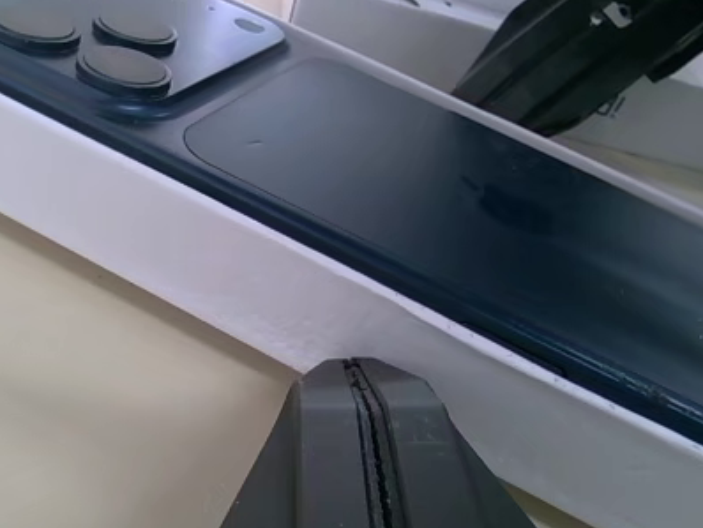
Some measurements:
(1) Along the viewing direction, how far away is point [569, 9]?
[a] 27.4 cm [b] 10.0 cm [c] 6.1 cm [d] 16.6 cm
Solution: [d] 16.6 cm
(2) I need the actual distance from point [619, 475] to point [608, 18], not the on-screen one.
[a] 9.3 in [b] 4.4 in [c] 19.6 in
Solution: [b] 4.4 in
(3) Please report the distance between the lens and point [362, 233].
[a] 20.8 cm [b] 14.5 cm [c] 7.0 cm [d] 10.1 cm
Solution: [d] 10.1 cm
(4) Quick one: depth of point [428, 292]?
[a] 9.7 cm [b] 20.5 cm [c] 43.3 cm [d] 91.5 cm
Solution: [a] 9.7 cm
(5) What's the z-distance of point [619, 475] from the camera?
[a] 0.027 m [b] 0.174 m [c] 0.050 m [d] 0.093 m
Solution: [d] 0.093 m
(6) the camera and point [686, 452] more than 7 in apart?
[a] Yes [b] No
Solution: [b] No
